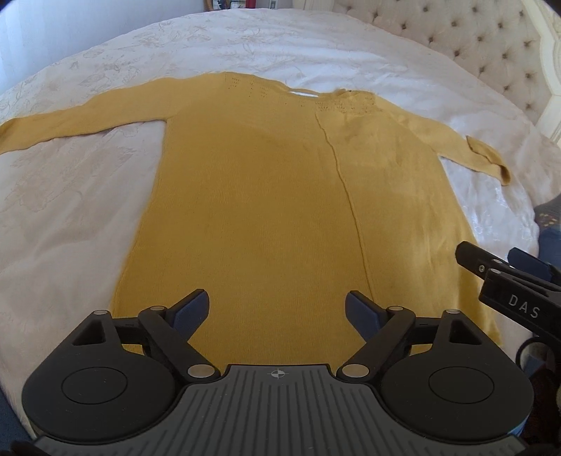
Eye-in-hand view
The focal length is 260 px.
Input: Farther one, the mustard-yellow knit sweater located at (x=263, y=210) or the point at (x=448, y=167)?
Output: the point at (x=448, y=167)
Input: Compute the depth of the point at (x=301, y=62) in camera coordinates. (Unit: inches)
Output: ~18.4 in
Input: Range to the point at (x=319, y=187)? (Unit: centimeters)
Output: ~26.7 cm
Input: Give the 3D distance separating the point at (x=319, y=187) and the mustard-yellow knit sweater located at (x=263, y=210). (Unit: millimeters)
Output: ~69 mm
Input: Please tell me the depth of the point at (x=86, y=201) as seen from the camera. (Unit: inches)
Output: ~8.8 in
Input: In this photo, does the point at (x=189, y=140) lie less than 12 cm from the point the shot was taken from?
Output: no
